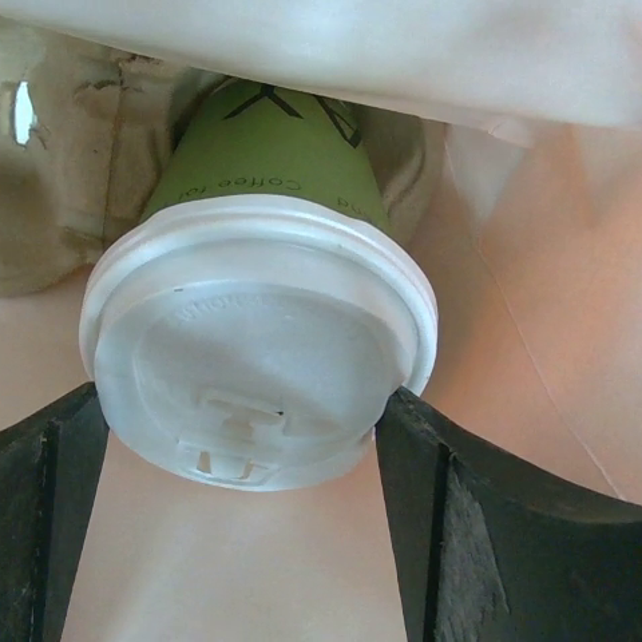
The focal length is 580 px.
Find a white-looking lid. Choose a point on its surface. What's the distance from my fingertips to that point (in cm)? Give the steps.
Where the fingertips would meet: at (239, 395), depth ≈ 14.9 cm
White-looking lid: at (258, 317), depth ≈ 11.8 cm
Ahead = object depth - fingertip depth = 11.8 - 14.9 = -3.1 cm
Right of the fingertips ≈ 0.6 cm
Down from the fingertips ≈ -1.9 cm
Total distance = √(ahead² + right² + down²) = √((-3.1)² + 0.6² + (-1.9)²) = 3.7 cm
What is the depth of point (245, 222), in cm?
11.4
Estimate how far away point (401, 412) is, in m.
0.12
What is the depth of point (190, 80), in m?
0.18
